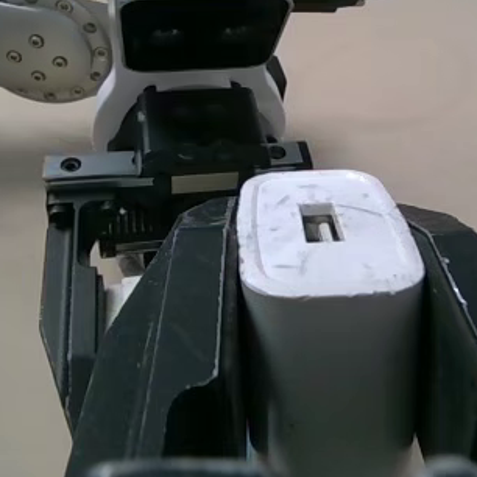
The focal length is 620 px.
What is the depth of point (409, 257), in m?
0.071
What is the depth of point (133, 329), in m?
0.064
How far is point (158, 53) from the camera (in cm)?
16.9
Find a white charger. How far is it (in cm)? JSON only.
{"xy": [320, 310], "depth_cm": 6.6}
